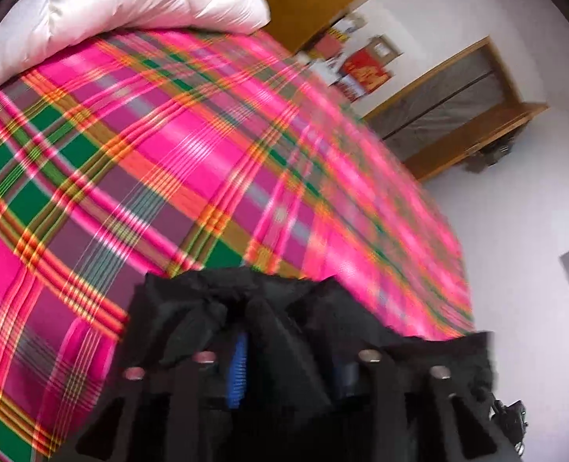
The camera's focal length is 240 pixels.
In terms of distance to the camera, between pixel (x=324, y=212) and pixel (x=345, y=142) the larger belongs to pixel (x=345, y=142).
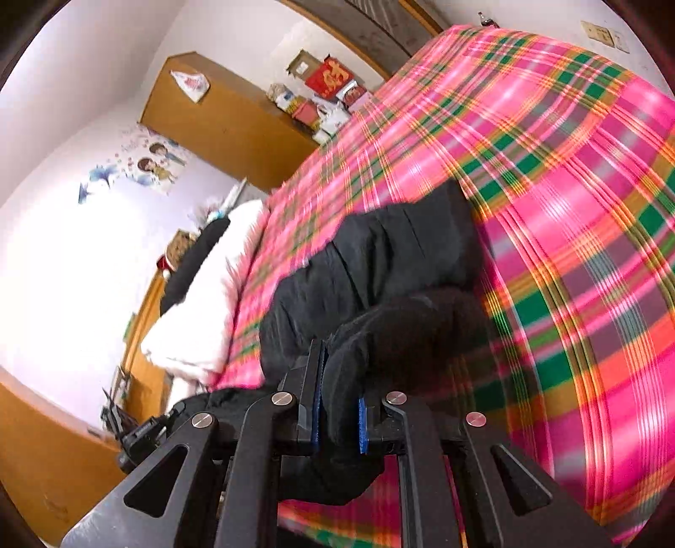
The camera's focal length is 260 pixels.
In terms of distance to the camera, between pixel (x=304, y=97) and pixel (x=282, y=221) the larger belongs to pixel (x=304, y=97).
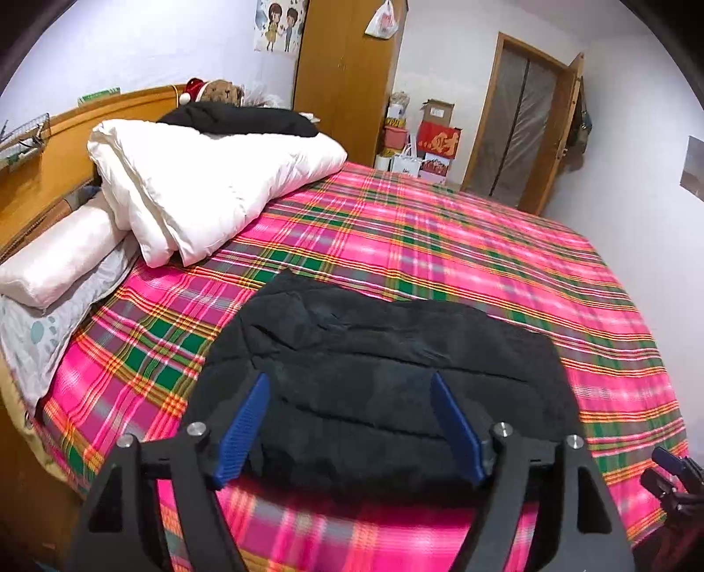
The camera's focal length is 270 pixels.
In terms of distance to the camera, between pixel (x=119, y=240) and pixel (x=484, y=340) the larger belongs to pixel (x=119, y=240).
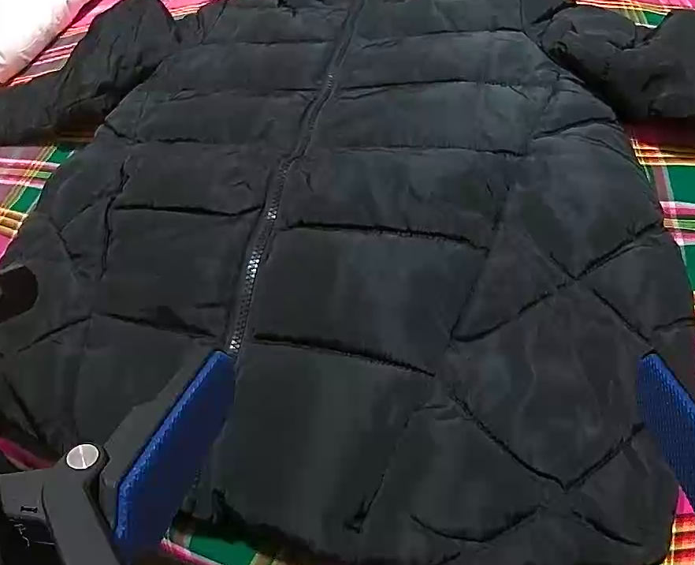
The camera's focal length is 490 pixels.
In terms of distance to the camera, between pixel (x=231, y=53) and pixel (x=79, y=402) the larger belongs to pixel (x=231, y=53).
